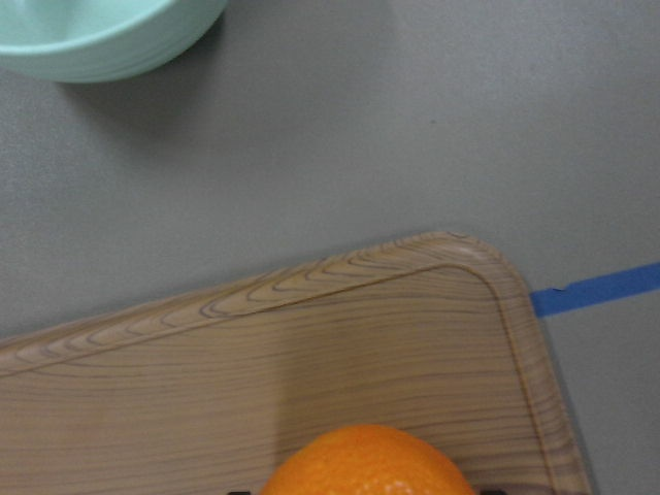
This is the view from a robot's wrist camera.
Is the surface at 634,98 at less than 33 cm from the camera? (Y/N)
Y.

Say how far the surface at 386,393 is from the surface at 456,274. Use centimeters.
I get 5.0 cm.

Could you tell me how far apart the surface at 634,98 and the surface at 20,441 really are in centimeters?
Straight line: 27.0 cm.

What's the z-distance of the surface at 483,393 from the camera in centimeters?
Looks like 16.8 cm.

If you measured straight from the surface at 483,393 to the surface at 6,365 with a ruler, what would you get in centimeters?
About 17.1 cm, straight-line.

